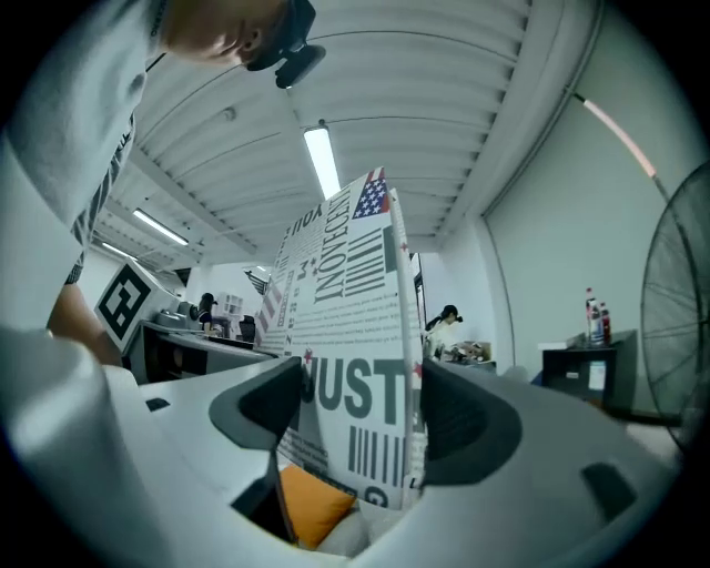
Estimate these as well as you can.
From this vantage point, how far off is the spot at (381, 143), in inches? 52.0 inches
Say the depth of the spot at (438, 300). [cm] 297.3 centimetres
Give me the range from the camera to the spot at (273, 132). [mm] 1143 millimetres
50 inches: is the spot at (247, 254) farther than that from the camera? yep
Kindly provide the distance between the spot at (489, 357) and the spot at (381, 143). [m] 2.429 metres
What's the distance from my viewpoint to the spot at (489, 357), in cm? 140.8 centimetres
